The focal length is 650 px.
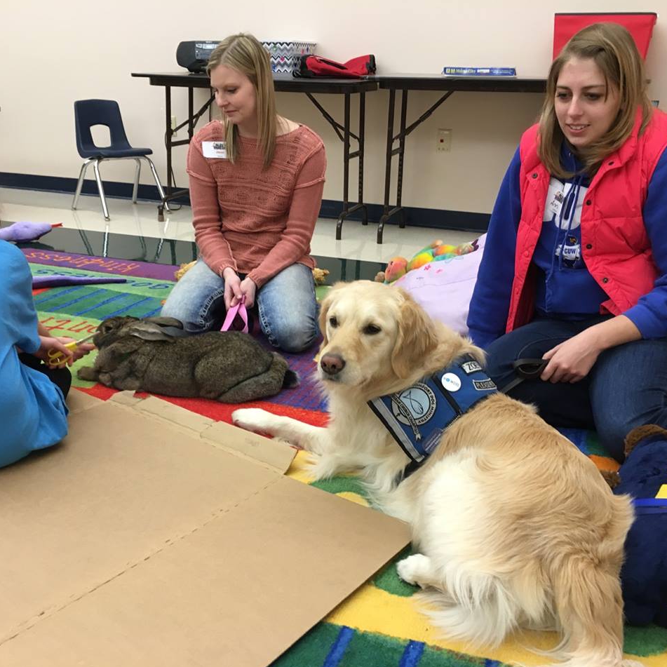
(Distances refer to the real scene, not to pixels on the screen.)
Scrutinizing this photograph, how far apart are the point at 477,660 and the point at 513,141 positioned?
465 cm

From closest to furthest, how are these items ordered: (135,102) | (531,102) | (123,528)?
1. (123,528)
2. (531,102)
3. (135,102)

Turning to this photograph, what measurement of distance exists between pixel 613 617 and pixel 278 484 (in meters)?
0.94

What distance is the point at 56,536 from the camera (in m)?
1.62

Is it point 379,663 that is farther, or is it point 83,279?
point 83,279

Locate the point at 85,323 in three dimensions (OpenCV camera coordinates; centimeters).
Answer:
(-120, -5, 316)

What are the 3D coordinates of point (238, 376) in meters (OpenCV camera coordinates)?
(-0.36, 0.16, 2.49)

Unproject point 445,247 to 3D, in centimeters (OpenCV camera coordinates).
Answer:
(69, -54, 406)

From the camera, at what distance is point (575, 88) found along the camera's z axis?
6.45 ft

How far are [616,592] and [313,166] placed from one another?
229 cm

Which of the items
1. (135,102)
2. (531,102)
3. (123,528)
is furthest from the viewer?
(135,102)

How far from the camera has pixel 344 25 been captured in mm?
5411

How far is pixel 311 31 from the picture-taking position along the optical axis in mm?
5521

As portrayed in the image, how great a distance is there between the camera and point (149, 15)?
6039 millimetres

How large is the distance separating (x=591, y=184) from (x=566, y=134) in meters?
0.18

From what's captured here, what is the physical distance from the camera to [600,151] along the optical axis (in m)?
2.06

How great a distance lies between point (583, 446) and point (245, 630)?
1.41m

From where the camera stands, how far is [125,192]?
21.9 ft

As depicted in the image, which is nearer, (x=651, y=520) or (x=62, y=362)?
(x=651, y=520)

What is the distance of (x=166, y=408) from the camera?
231 cm

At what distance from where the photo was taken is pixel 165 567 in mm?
1546

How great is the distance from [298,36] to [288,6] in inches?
9.9

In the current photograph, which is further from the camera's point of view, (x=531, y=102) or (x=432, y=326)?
(x=531, y=102)
